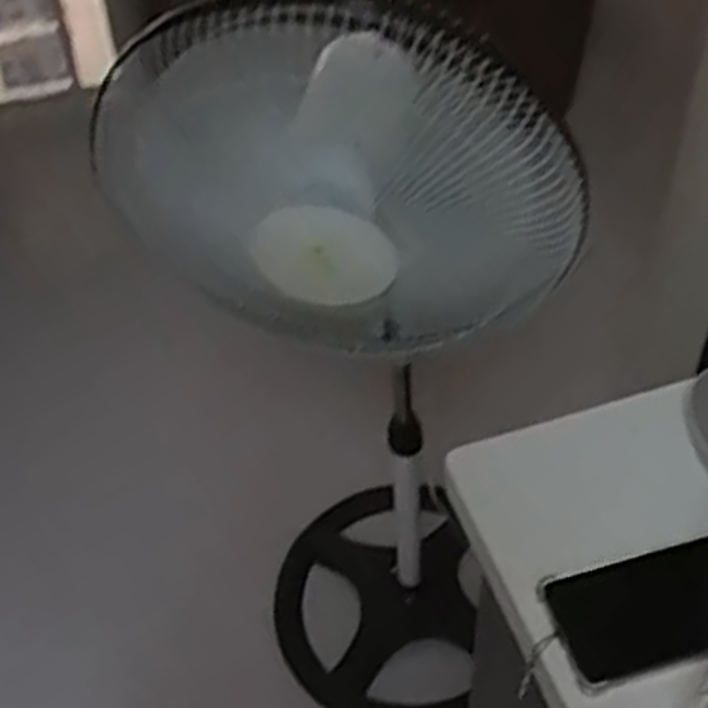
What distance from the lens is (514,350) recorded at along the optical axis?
1397mm

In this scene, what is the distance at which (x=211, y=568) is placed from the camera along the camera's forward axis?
0.962m

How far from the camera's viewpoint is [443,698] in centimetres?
142.4

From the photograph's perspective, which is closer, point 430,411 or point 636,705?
point 636,705

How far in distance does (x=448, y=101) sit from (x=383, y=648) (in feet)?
2.786

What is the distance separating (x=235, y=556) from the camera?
95.8 cm

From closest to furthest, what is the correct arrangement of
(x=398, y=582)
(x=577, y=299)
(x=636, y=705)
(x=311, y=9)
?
1. (x=636, y=705)
2. (x=311, y=9)
3. (x=577, y=299)
4. (x=398, y=582)

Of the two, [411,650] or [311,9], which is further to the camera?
[411,650]

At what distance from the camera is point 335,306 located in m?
0.850

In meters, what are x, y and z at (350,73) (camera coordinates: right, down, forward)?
(-0.003, -0.259, 0.886)

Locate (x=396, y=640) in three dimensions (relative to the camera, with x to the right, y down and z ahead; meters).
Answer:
(0.065, 0.436, 1.477)

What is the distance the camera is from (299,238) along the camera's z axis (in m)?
0.783

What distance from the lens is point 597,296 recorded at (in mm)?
1365

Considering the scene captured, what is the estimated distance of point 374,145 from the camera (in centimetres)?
94.1

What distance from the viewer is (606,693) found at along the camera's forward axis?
1.965 ft

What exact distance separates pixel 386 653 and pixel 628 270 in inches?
26.49

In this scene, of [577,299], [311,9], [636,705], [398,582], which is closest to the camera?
[636,705]

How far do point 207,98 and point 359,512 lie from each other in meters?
1.058

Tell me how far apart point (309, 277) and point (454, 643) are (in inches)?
32.90

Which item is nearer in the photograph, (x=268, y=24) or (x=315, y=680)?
(x=268, y=24)

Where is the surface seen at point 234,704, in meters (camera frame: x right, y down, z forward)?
(-0.124, 0.363, 1.011)

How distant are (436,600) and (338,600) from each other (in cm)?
15.3

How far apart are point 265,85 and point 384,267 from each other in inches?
7.33
